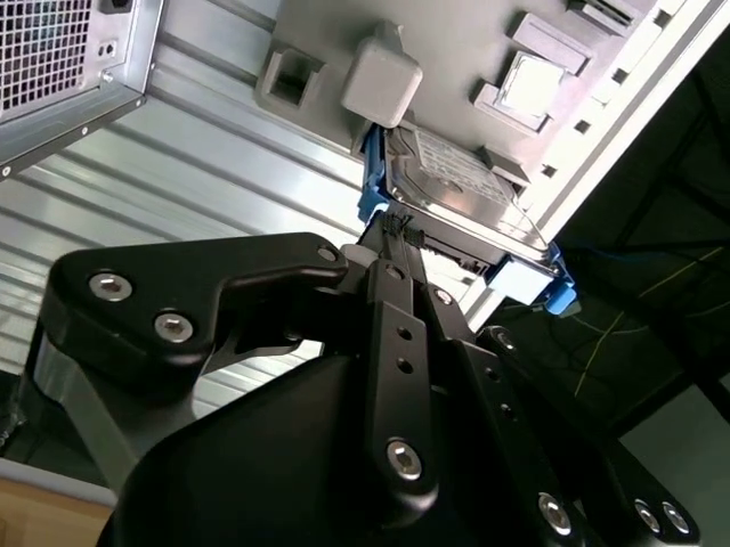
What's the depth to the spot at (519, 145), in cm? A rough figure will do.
34

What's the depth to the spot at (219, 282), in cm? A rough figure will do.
9

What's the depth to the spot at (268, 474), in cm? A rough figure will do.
6

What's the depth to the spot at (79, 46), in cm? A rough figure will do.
25

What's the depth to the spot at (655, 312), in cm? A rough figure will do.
137

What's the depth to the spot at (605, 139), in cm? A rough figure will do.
34

